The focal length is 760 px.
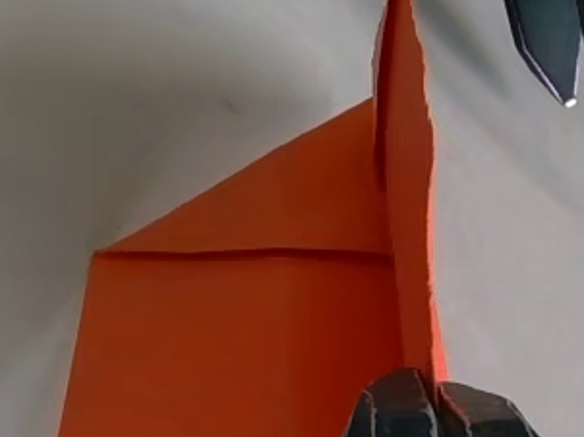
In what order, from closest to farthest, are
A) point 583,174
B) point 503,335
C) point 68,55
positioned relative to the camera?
point 68,55 < point 503,335 < point 583,174

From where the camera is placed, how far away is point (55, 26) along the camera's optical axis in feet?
0.565

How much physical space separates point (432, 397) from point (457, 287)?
0.451ft

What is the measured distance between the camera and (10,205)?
14.5 cm

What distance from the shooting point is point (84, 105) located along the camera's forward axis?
16.7cm

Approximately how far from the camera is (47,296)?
141 mm

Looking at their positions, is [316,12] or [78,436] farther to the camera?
[316,12]

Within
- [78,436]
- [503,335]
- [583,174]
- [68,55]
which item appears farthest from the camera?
[583,174]

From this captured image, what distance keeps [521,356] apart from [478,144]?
7.8 centimetres

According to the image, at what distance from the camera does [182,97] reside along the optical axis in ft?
0.609

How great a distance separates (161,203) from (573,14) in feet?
0.557

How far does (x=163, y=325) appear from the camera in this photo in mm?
147

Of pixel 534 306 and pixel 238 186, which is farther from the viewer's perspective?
pixel 534 306

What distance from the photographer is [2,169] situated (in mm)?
148

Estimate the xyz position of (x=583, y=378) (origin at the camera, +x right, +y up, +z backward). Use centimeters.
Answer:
(9.5, -5.2, -23.4)

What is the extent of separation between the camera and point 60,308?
0.141 meters

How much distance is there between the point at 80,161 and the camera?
15.9 centimetres

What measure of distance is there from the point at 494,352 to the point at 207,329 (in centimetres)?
10.2

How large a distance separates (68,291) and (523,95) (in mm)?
212

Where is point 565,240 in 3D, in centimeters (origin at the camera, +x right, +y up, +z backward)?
(10.0, -0.8, -26.7)

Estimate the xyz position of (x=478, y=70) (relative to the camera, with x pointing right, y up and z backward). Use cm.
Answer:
(6.9, 5.5, -28.2)

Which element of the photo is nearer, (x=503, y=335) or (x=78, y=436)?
(x=78, y=436)

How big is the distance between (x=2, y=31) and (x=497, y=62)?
0.629ft
